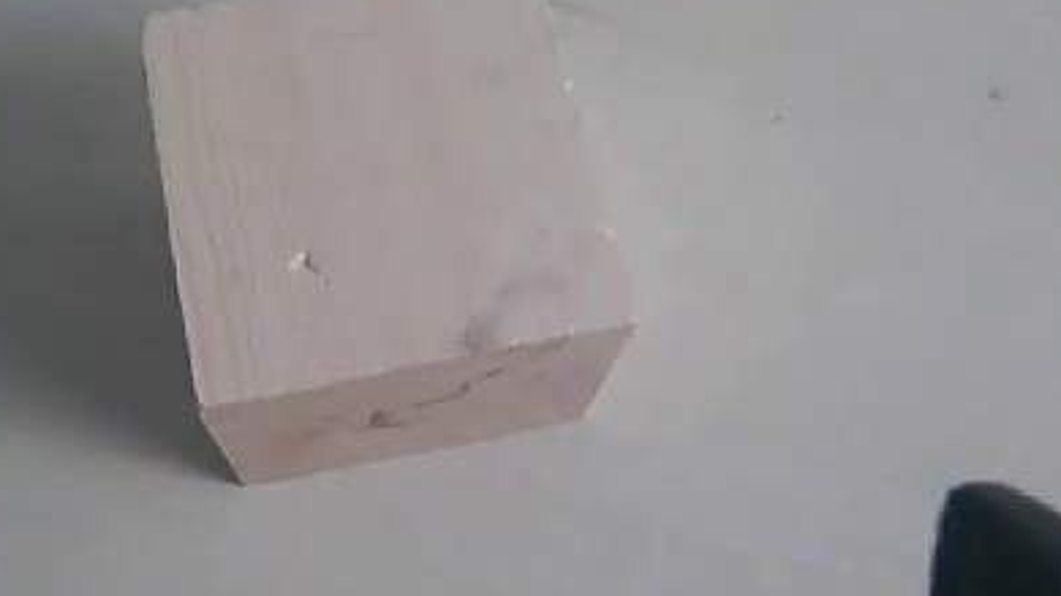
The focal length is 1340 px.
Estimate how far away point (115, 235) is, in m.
0.33
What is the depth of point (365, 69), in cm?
25.9
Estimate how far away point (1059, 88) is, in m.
0.35
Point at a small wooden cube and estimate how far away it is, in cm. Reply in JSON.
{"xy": [403, 284], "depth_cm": 24.3}
